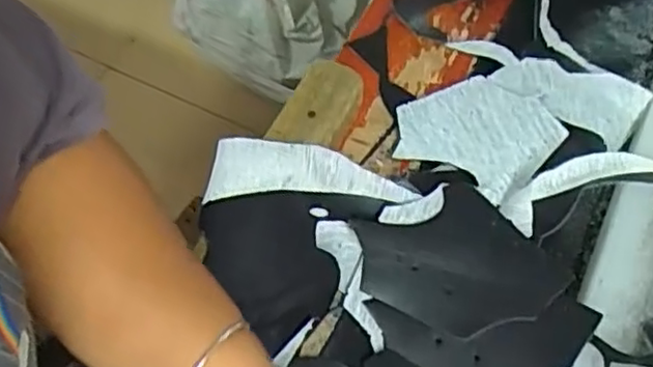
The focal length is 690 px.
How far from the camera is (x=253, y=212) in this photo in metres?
0.440

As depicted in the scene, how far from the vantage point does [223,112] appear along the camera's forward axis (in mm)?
1646

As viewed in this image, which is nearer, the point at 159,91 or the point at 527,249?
the point at 527,249

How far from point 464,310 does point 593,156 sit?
0.153m

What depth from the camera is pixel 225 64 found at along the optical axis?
5.114ft

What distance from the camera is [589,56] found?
589mm

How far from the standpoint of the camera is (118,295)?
13.65 inches

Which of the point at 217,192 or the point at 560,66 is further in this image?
the point at 560,66

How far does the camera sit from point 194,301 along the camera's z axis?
35.3cm

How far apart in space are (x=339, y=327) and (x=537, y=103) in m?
0.244

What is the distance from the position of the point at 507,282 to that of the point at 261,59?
1.069m

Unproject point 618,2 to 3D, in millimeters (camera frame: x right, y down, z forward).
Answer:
(255, -158, 605)

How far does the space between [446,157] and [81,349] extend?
0.945 feet

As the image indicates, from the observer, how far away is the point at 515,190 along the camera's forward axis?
1.659ft

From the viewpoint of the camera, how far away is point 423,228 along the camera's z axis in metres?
0.471

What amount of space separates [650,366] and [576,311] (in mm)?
51

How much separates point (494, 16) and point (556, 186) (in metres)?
0.159

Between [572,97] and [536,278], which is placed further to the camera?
[572,97]

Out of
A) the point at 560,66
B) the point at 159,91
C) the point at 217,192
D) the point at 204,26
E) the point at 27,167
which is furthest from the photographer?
the point at 159,91

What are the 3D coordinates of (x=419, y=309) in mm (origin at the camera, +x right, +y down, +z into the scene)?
(61, 83, 455)

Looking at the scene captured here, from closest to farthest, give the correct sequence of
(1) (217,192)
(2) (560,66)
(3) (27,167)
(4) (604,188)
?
(3) (27,167) → (1) (217,192) → (4) (604,188) → (2) (560,66)

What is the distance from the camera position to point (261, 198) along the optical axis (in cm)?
44.1

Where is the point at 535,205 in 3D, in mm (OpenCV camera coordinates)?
(153, 16, 506)
